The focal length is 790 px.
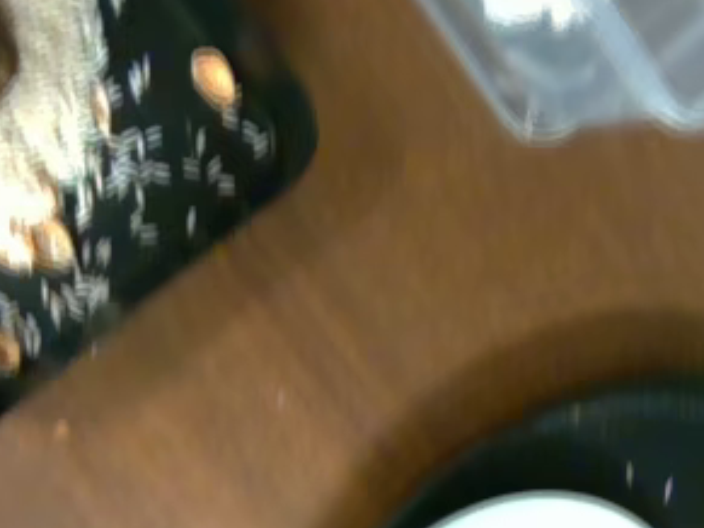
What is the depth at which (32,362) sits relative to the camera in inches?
11.74

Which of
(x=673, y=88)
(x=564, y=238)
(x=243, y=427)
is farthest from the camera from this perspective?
(x=564, y=238)

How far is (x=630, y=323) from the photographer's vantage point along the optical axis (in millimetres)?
363

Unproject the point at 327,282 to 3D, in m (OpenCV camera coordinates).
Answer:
(-0.010, 0.008, 0.329)

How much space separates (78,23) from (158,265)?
3.68 inches

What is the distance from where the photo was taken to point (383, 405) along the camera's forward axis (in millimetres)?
337

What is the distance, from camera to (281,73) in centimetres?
29.1

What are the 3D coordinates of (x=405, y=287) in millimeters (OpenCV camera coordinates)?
(23, 10, 337)

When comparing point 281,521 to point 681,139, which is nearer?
point 281,521

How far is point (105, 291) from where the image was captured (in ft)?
1.001

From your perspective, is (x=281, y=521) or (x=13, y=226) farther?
(x=281, y=521)

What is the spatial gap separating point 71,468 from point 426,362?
0.152m

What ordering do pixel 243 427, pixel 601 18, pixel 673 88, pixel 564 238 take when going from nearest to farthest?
pixel 601 18
pixel 673 88
pixel 243 427
pixel 564 238

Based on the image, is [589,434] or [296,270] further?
[589,434]

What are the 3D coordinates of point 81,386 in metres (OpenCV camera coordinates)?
(-0.106, 0.048, 0.308)

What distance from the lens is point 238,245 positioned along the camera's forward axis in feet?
1.049

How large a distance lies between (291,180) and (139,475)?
13.4 centimetres

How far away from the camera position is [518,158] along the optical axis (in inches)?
13.65

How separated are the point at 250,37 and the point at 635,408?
23.5cm

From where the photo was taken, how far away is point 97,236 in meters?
0.304

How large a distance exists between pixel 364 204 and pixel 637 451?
17.4 centimetres

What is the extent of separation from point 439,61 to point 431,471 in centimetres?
17.6

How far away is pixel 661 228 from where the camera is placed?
1.197 feet
